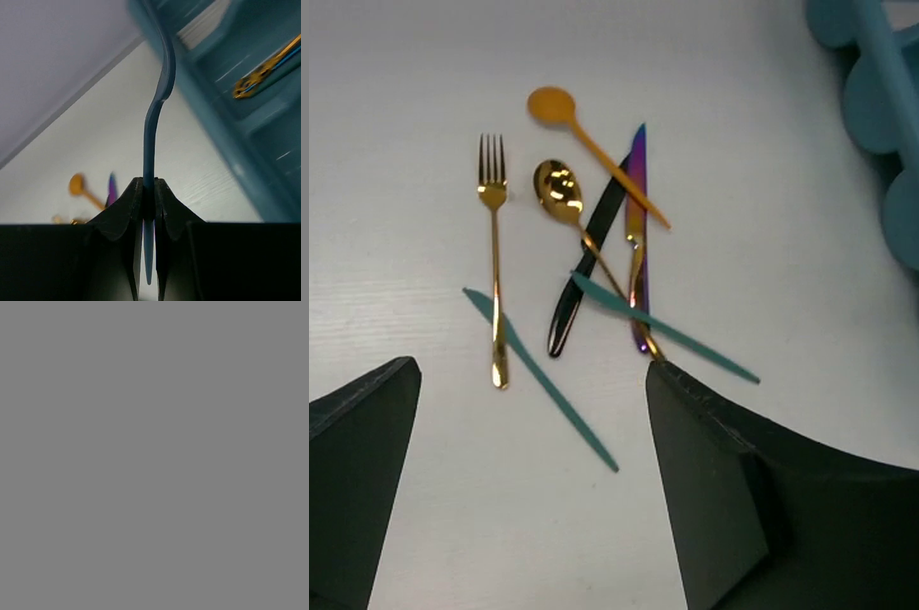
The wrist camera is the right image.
Prompt: What lateral correction lines the TCP up with the purple-iridescent knife seen at [636, 210] in millimetres? Answer in JSON. Count right as positive.
Response: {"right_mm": 80}

Prompt: On which side, left or right, of the fingers is the orange spoon seen at [589, 138]? Answer in JSON.
Response: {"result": "right"}

Prompt: Compared with the jaws, is the gold spoon seen at [560, 188] on the left or the right? Answer in JSON.
Response: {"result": "right"}

Prompt: If I'm looking through this camera, how far away is the orange spoon seen at [589, 138] in millimetres? Answer in JSON.
Response: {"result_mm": 452}

Prompt: Is the gold fork seen at [492, 254] positioned less than 500 mm from the arm's fingertips? Answer in JSON.
Response: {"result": true}

